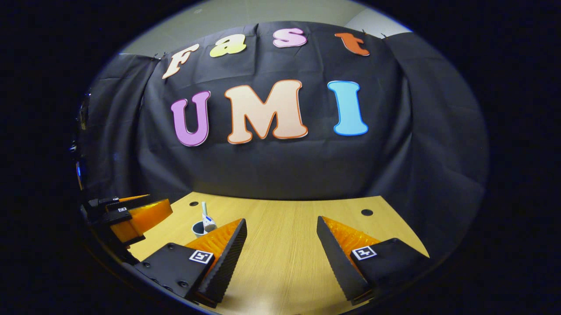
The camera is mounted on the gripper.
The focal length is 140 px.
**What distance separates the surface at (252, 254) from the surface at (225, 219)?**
251mm

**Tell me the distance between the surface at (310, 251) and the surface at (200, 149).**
849mm

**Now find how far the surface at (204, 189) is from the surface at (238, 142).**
480mm

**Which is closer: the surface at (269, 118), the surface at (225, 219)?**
the surface at (225, 219)

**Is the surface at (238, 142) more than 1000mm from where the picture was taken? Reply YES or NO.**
NO

